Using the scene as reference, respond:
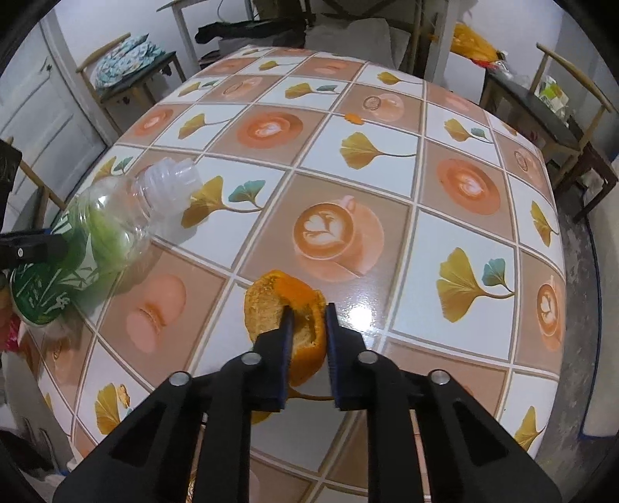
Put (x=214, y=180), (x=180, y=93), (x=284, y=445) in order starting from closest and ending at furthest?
1. (x=284, y=445)
2. (x=214, y=180)
3. (x=180, y=93)

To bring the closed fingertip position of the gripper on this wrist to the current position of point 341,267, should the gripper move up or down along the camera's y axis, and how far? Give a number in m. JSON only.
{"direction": "up", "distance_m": 0.029}

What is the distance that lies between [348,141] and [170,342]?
8.41 inches

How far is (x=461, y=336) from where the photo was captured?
11.8 cm

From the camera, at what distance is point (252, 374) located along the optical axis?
0.070 metres

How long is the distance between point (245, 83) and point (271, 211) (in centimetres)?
24.9

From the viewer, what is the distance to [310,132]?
0.204 m

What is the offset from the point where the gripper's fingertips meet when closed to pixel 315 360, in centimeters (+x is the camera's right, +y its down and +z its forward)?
(0.3, 1.1, -2.8)

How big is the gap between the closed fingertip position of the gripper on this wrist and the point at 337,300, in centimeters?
2.1

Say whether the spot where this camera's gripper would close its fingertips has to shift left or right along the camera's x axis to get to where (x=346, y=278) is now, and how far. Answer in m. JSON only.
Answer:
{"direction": "right", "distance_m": 0.022}

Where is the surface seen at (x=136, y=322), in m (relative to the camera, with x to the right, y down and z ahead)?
(-0.123, 0.048, 0.135)

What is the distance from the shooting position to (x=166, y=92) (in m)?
1.083

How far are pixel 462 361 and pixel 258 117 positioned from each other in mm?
282

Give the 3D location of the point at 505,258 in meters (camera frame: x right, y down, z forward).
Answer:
(0.151, 0.002, 0.135)

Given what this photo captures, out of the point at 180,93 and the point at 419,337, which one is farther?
the point at 180,93

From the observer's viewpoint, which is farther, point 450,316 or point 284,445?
point 450,316

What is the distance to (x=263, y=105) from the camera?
9.25 inches

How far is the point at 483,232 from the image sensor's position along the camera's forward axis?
14.7 centimetres

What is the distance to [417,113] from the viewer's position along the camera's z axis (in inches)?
8.56

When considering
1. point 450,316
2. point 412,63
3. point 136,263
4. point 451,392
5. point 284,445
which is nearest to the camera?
point 451,392

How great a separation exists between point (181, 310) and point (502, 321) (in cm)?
21.6

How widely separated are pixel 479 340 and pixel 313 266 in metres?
0.119

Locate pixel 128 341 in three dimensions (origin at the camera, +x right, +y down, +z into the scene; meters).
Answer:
(-0.130, 0.062, 0.129)

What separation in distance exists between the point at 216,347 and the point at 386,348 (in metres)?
0.099

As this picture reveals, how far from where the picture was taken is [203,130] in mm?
222

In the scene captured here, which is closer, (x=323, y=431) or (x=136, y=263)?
(x=323, y=431)

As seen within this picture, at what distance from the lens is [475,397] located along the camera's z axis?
3.87 inches
